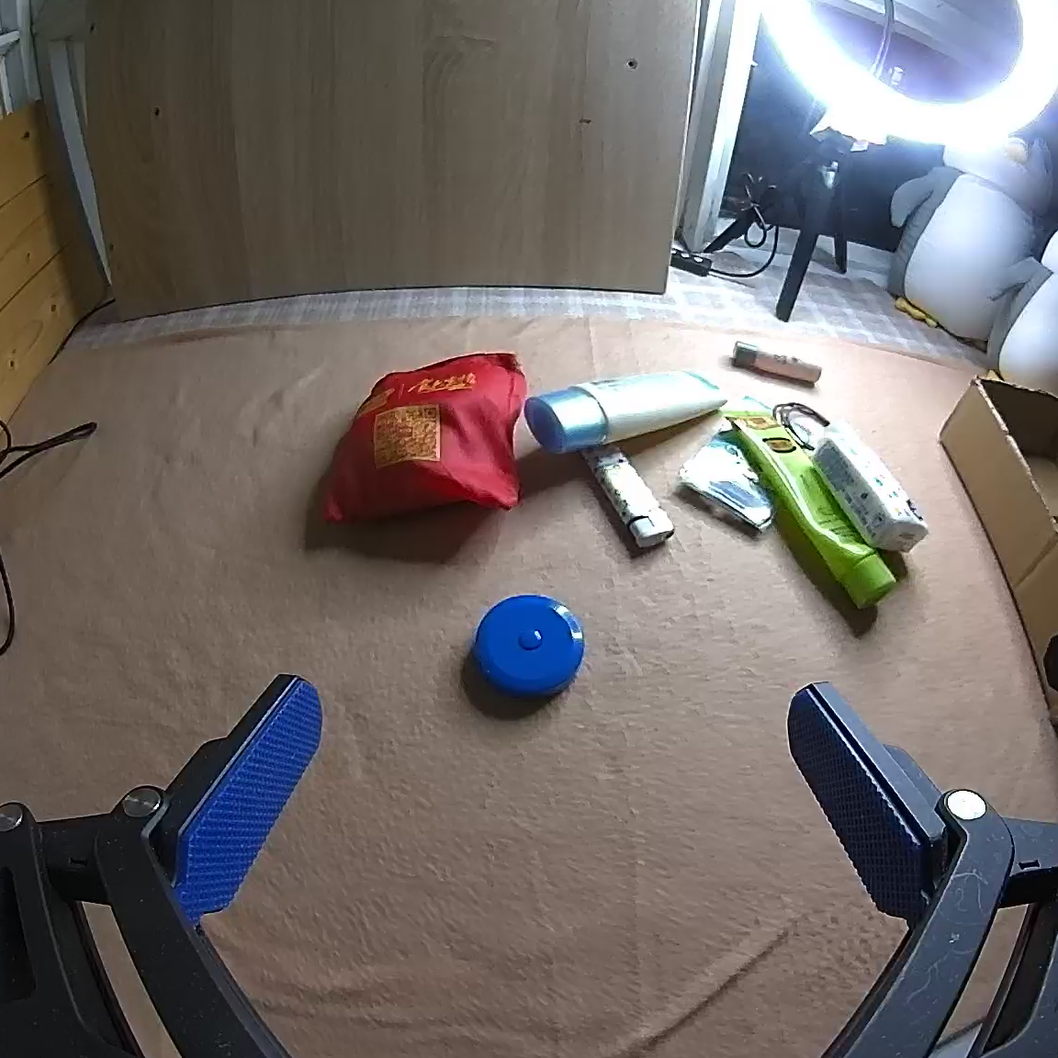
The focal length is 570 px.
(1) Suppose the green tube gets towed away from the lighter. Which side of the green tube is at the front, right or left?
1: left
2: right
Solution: 2
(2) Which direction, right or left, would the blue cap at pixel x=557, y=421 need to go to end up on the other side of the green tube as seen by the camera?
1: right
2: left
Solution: 1
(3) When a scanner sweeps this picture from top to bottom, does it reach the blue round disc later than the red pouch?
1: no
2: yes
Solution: 2
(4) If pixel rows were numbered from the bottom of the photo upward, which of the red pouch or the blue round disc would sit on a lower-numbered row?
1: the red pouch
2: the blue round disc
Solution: 2
